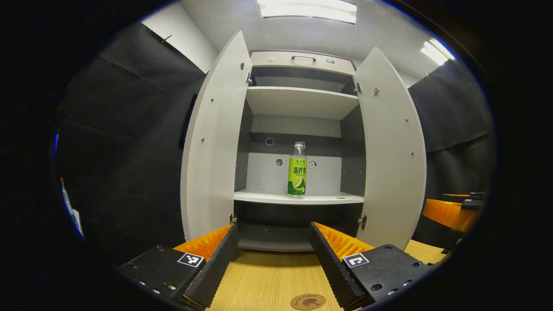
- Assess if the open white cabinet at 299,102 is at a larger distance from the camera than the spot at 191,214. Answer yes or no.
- Yes
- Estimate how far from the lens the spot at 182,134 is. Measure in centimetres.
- 87.4 centimetres
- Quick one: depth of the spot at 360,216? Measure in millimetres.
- 427 millimetres
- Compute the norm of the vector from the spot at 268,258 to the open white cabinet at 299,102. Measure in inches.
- 29.7 inches
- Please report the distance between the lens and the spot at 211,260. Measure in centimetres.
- 6.6 centimetres
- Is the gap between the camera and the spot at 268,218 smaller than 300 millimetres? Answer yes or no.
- No
